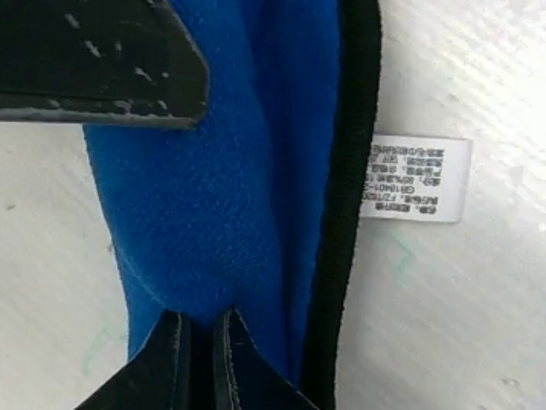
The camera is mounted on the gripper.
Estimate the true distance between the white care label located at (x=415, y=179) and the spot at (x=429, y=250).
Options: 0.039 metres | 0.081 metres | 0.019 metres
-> 0.019 metres
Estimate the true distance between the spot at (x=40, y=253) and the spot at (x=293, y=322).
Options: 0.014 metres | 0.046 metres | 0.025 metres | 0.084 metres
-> 0.084 metres
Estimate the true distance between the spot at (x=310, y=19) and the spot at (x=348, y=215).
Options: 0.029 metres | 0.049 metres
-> 0.049 metres
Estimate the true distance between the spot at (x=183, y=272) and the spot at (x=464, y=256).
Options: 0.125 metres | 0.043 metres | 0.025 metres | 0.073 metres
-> 0.073 metres
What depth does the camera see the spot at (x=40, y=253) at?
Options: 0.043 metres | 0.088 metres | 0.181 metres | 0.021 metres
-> 0.181 metres
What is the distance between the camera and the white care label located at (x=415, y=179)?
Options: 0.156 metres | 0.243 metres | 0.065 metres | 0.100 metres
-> 0.156 metres
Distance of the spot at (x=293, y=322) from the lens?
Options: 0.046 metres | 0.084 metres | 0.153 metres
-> 0.153 metres
